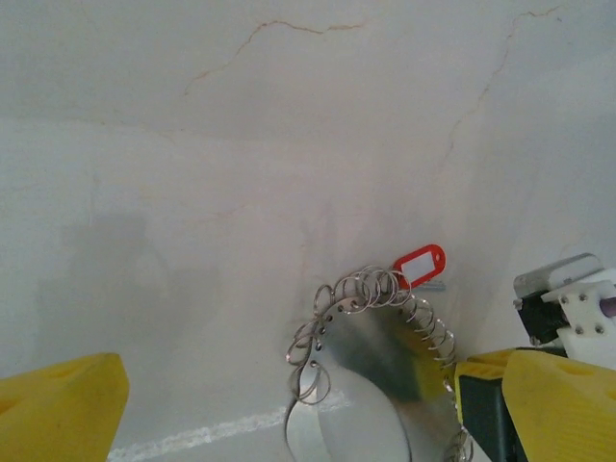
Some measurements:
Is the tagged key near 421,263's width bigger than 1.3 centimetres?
Yes.
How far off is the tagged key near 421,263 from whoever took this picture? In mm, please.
263
